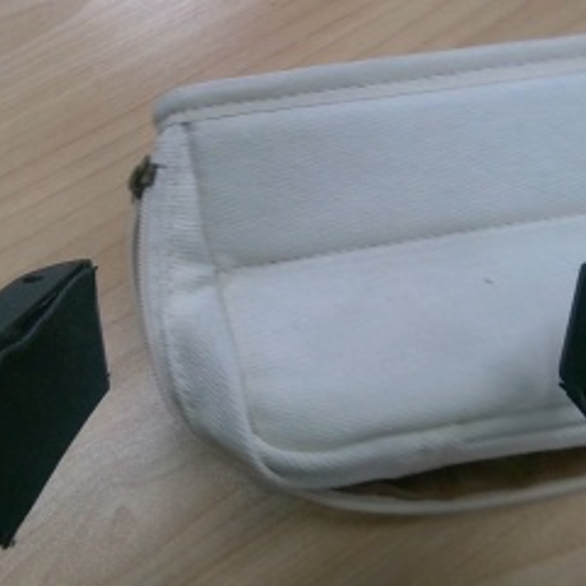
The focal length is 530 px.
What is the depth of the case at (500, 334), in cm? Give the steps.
Physical span: about 12.3 cm
Edges: (464, 50), (521, 498)
Span in the image = sqrt((521 - 464)^2 + (498 - 50)^2) = 452 px
Distance = focal length * physical span / span in the image = 530 * 12.3 / 452 = 14.4 cm
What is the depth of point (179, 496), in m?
0.138
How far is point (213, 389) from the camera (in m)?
0.106
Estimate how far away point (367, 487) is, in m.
0.139
